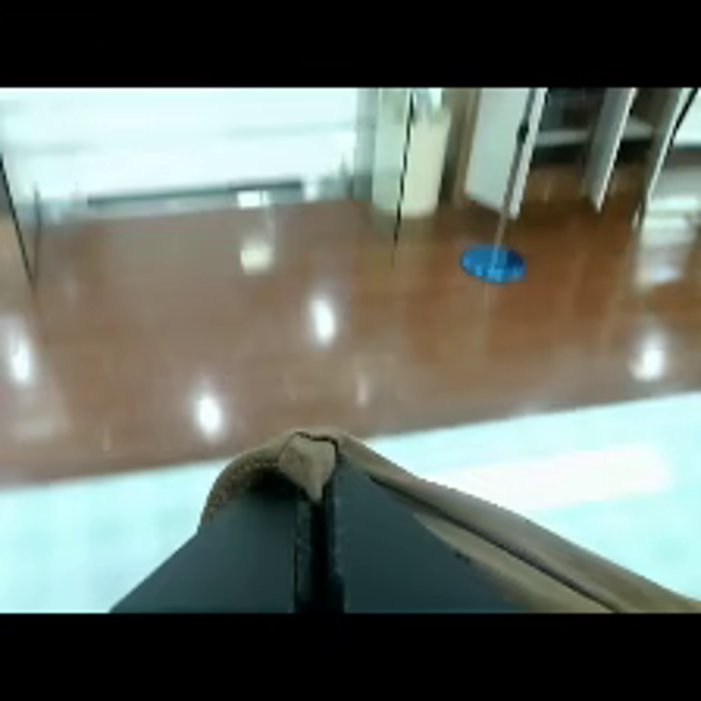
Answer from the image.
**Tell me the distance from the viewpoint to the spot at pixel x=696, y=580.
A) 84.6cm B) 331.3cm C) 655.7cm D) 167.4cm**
A

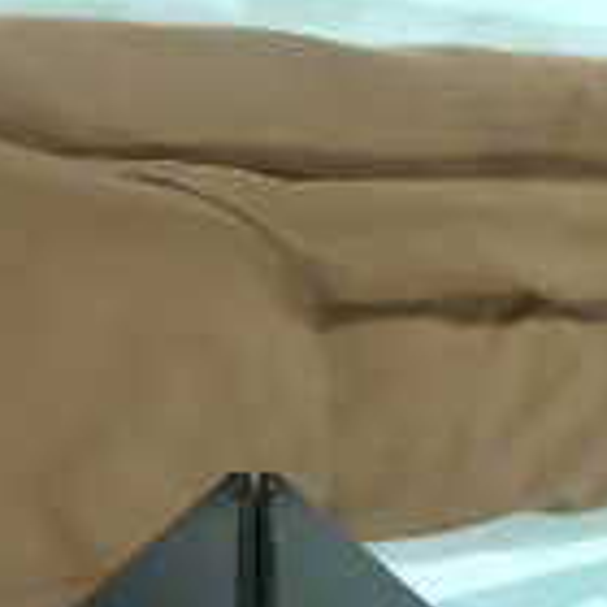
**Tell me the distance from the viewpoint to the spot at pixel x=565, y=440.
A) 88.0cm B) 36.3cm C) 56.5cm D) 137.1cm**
B

